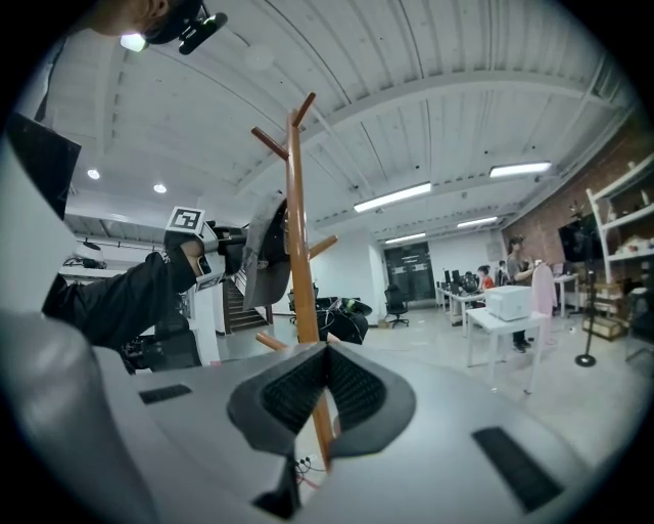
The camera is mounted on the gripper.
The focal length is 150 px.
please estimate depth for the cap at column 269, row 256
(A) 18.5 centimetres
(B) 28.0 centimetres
B
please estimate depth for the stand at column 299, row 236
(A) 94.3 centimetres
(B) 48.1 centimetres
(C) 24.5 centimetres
C
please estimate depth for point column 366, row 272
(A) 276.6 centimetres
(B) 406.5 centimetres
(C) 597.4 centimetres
B
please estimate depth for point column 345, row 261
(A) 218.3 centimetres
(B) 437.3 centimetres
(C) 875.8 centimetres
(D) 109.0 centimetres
B
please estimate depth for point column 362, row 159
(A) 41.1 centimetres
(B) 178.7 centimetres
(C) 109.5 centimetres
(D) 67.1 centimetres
B
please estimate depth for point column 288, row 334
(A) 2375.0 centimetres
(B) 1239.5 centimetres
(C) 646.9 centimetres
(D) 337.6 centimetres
D
